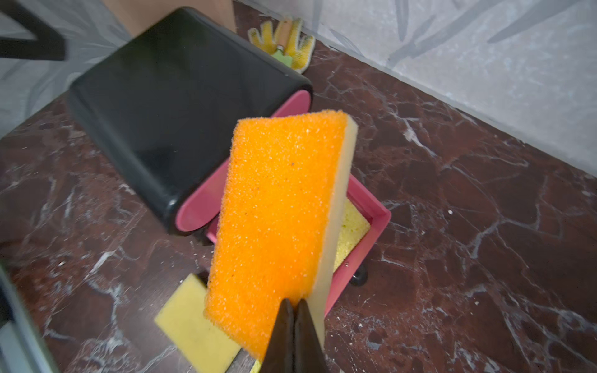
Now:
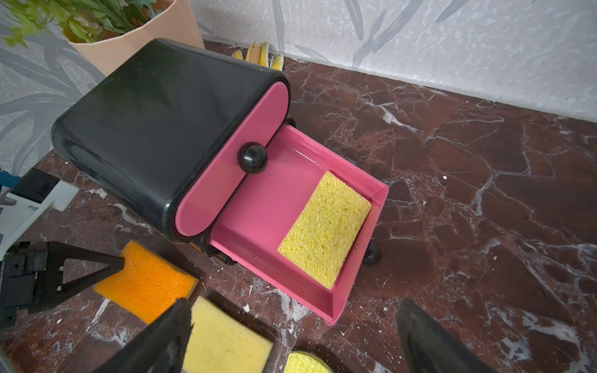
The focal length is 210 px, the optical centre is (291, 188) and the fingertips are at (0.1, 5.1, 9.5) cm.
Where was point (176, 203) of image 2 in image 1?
[179, 203]
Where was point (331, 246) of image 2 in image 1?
[322, 258]
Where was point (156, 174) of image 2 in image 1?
[164, 168]
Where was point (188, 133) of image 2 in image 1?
[201, 130]
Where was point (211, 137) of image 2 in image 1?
[223, 141]
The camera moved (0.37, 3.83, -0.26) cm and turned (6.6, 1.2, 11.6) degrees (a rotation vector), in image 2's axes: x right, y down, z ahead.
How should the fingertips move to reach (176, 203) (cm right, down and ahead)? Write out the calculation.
Match in image 1: (179, 203)
Lens distortion: small
With the camera's turn undone = (179, 203) rotated by (-6.6, -1.2, -11.6) degrees = (179, 251)
Parallax in y = 251 - 203 = 48 px
Pixels from centre = 251 - 188 = 63 px
Depth = (focal length × move down - pixels from centre × move ahead) / parallax = (210 × 3.83 - 63 × (-0.26)) / 48 = (804.3 - (-16.38)) / 48 = 820.68 / 48 = 17.1 cm
Right of the camera = (x - centre x) × depth / focal length = (176 - 291) × 17.1 / 210 = -9.4 cm
Down from the camera = (y - centre y) × depth / focal length = (203 - 188) × 17.1 / 210 = 1.2 cm
From the fingertips = (right, down, depth) - fingertips = (-9.4, 1.2, 17.1) - (0.1, 5.1, 9.5) = (-9.5, -3.9, 7.6) cm
Between the fingers? no
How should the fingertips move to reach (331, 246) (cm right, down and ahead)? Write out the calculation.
Match in image 1: (322, 258)
Lens distortion: small
With the camera's turn undone = (322, 258) rotated by (-6.6, -1.2, -11.6) degrees = (335, 278)
Parallax in y = 278 - 246 = 32 px
Pixels from centre = 278 - 188 = 90 px
Depth = (focal length × move down - pixels from centre × move ahead) / parallax = (210 × 3.83 - 90 × (-0.26)) / 32 = (804.3 - (-23.4)) / 32 = 827.7 / 32 = 25.9 cm
Right of the camera ≈ 5.0 cm
Down from the camera ≈ 6.6 cm
From the fingertips = (right, down, depth) - fingertips = (5.0, 6.6, 25.9) - (0.1, 5.1, 9.5) = (4.9, 1.5, 16.4) cm
Between the fingers? no
